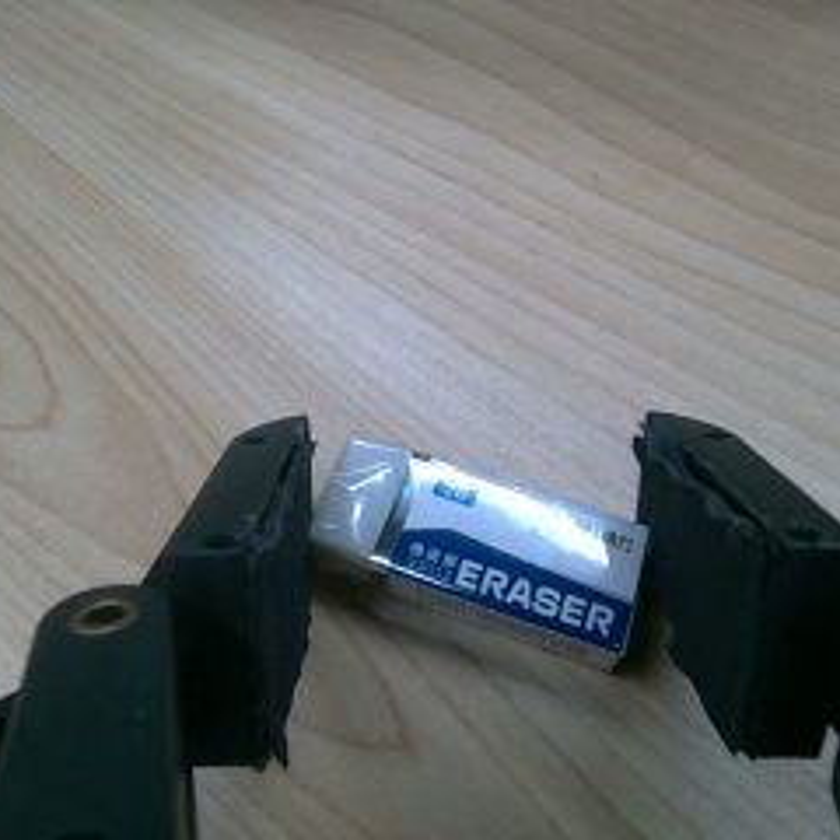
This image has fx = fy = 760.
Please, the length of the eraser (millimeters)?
approx. 36 mm
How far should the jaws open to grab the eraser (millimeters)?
approx. 15 mm
